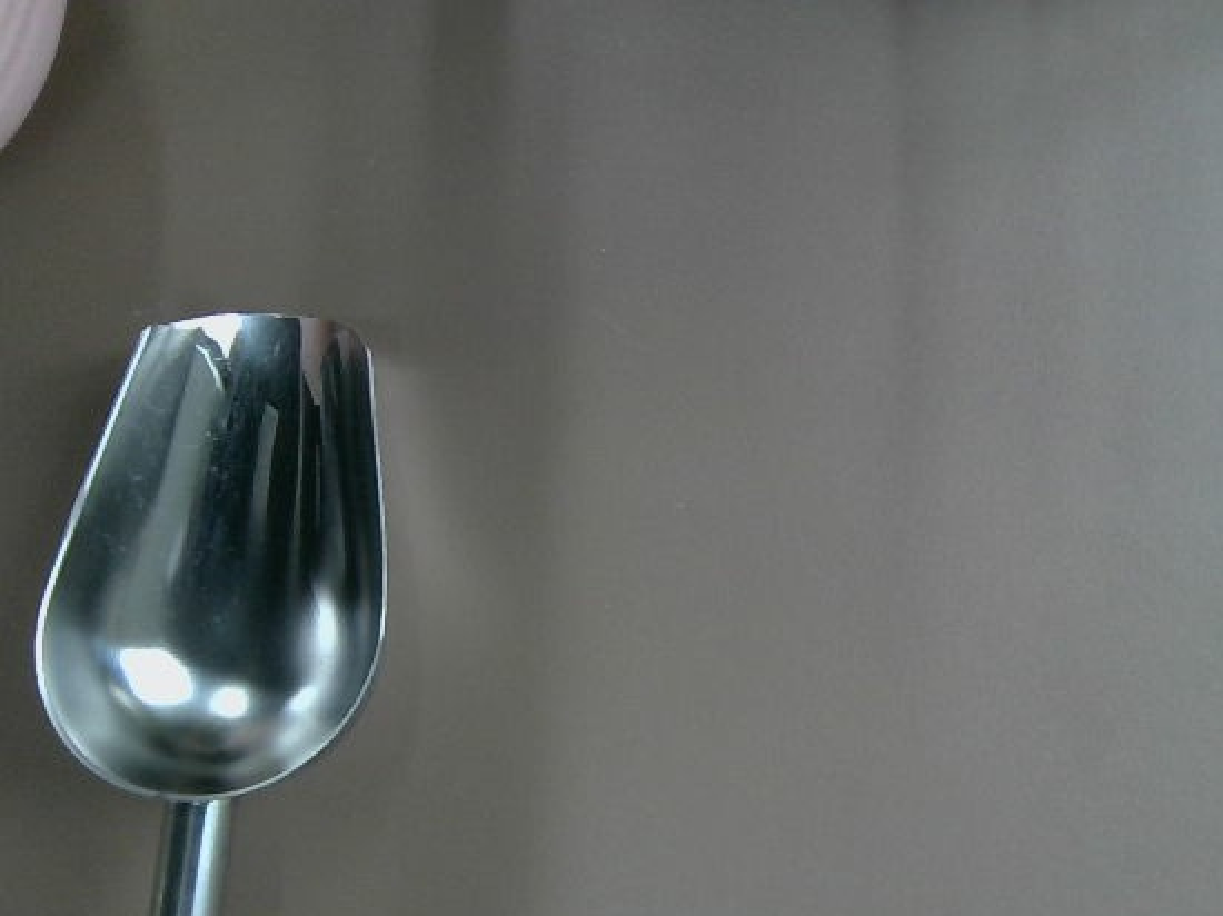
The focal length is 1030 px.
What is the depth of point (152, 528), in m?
0.30
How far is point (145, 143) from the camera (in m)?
0.33
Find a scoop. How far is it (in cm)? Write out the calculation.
Location: (212, 579)
Opposite edges: (36, 632), (343, 730)
Span in the image = √((343 − 36)² + (730 − 632)²) = 322 px
True span ≈ 8.9 cm
Distance from the camera = focal length × true span / span in the image = 1030 × 8.9 / 322 = 28.5 cm
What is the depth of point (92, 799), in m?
0.33
